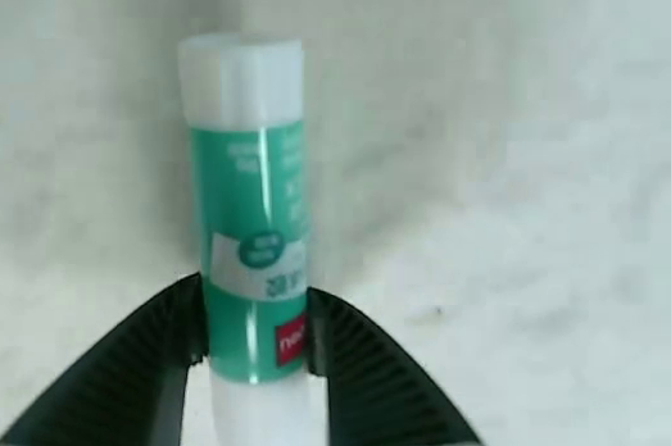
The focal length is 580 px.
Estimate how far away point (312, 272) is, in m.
0.133
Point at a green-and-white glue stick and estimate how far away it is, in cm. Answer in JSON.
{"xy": [241, 81], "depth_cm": 9.9}
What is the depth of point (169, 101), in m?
0.114
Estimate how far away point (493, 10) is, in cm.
11.1
